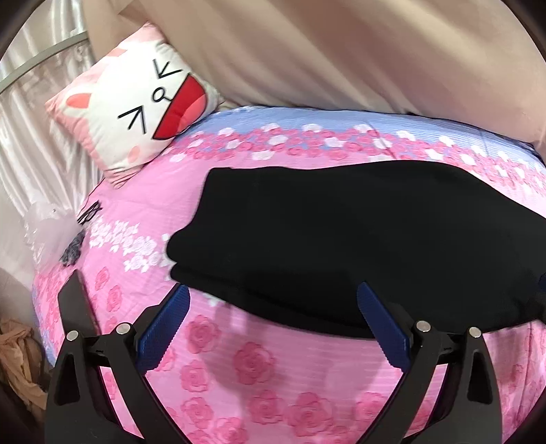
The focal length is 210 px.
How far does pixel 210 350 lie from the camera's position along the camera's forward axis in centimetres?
15.8

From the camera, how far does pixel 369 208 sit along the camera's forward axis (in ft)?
0.687

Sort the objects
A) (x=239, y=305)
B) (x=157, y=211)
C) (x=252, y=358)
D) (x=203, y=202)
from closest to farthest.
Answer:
(x=252, y=358)
(x=239, y=305)
(x=203, y=202)
(x=157, y=211)

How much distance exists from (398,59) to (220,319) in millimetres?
467

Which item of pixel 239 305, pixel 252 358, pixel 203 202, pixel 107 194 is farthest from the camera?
pixel 107 194

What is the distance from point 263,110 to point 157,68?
288 millimetres

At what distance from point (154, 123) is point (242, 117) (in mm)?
215

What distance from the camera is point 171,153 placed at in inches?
16.84

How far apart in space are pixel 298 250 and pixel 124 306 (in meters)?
0.213

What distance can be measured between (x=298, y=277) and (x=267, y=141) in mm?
280

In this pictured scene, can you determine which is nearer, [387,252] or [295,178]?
[387,252]

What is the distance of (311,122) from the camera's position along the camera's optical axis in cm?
39.9

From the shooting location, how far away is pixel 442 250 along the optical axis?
164 millimetres

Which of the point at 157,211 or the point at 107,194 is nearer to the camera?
the point at 157,211

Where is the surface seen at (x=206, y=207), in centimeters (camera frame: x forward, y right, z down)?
(24.7, -8.0, -1.8)

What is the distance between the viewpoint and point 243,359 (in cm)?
15.0

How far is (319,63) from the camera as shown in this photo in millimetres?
328

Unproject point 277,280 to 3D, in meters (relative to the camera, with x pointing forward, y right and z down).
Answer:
(0.184, 0.004, 0.052)

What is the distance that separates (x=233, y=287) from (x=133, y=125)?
40.9 cm

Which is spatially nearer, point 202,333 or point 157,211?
point 202,333

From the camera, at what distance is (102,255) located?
256 mm

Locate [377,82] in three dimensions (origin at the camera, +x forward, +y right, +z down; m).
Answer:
(0.319, 0.209, -0.277)

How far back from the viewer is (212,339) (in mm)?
165
